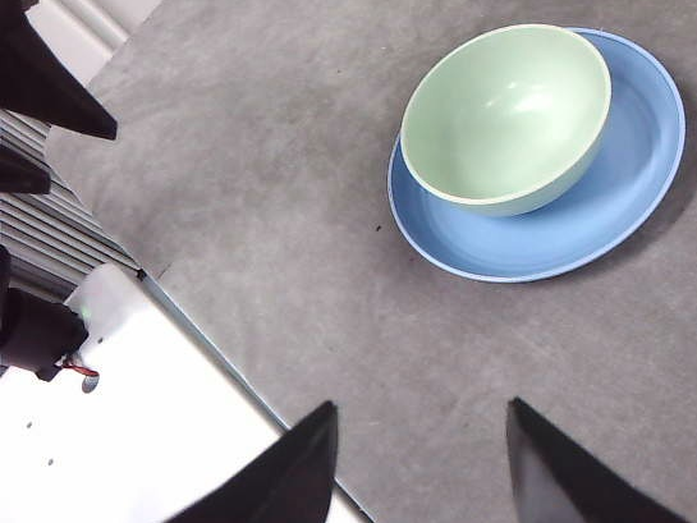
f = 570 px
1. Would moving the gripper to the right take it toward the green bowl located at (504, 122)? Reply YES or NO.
YES.
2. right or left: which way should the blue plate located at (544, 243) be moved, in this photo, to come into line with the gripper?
Left.
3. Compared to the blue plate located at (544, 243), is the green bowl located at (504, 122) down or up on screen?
Up.
